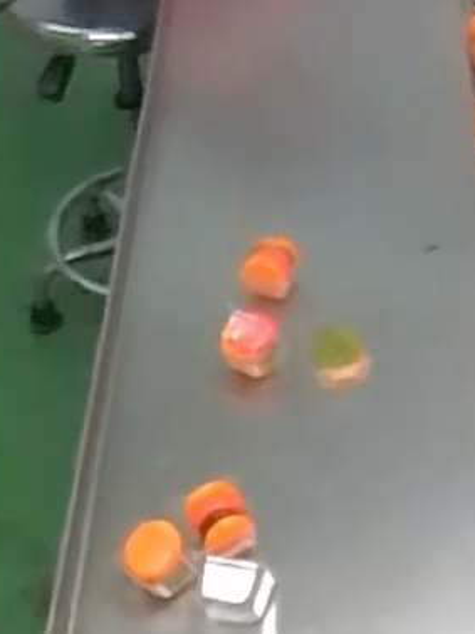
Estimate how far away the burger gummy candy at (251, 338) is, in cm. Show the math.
Opposite edges: (248, 308), (248, 377)
True size ≈ 3.9 cm
Size in pixels = 377 - 308 = 69 px
Focal length ≈ 1160 px
Distance = focal length · true size / size in pixels = 1160 · 3.9 / 69 = 65.6 cm
